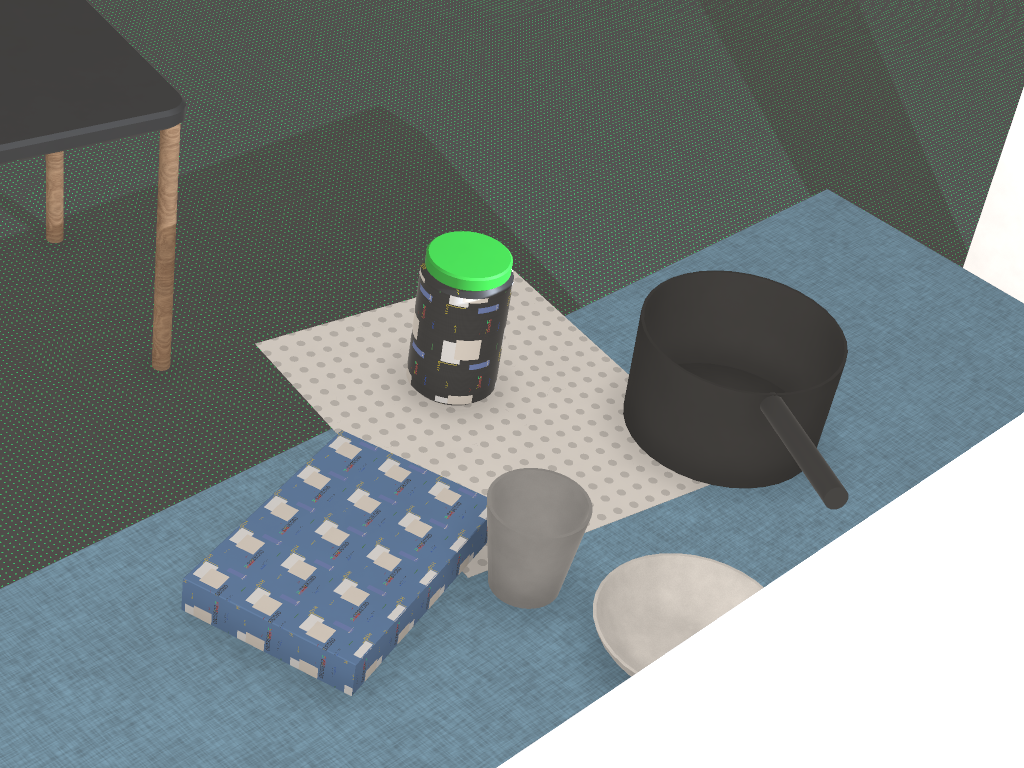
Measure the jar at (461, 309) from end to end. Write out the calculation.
Actual size ≈ 16.7 cm
Opposite edges: (448, 404), (472, 232)
Size in pixels = √((472 - 448)² + (404 - 232)²) = 174 px
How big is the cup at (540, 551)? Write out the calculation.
Actual size ≈ 11.8 cm
Opposite edges: (540, 469), (540, 606)
Size in pixels = 606 - 469 = 137 px
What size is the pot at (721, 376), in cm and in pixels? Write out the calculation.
Actual size ≈ 19.1 cm
Opposite edges: (632, 359), (832, 399)
Size in pixels = √((832 - 632)² + (399 - 359)²) = 204 px
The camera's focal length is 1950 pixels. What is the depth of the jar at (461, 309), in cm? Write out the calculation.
Depth = focal length · actual size / size in pixels = 1950 · 16.7 / 174 = 187.2 cm
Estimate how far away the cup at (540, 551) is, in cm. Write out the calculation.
Depth = focal length · actual size / size in pixels = 1950 · 11.8 / 137 = 168.0 cm
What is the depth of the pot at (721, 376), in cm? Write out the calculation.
Depth = focal length · actual size / size in pixels = 1950 · 19.1 / 204 = 182.6 cm
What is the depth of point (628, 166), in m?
3.679
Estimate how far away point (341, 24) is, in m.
3.970
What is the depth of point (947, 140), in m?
3.939
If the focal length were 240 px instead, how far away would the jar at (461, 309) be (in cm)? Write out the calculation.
Depth = focal length · actual size / size in pixels = 240 · 16.7 / 174 = 23.0 cm
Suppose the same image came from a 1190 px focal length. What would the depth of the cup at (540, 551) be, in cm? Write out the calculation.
Depth = focal length · actual size / size in pixels = 1190 · 11.8 / 137 = 102.5 cm
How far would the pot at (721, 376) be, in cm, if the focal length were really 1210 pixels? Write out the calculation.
Depth = focal length · actual size / size in pixels = 1210 · 19.1 / 204 = 113.3 cm
